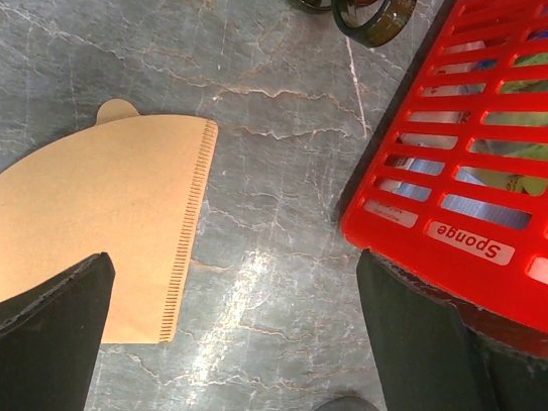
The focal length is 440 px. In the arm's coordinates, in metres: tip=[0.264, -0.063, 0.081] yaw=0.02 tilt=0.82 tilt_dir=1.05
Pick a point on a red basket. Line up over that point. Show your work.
Red basket: pixel (540, 75)
Going straight down, the gripper lands at: (164, 220)
Gap right in the picture ~ 0.139 m
Gap up in the picture ~ 0.066 m
Picture right, in the arm's axes = (cos(yaw), sin(yaw)) = (cos(0.02), sin(0.02)) = (1.000, 0.020)
Picture up, in the arm's axes = (-sin(yaw), cos(yaw)) = (-0.020, 1.000)
Move = gap right * picture right + gap up * picture up = 0.139 * (1.000, 0.020) + 0.066 * (-0.020, 1.000) = (0.138, 0.069) m
Goal = tip + move = (0.264, -0.063) + (0.138, 0.069) = (0.402, 0.006) m
Length of the move = sqrt(0.138**2 + 0.069**2) = 0.154 m
Lined up to begin with (within 0.02 m)? 0.154 >= 0.02, so no
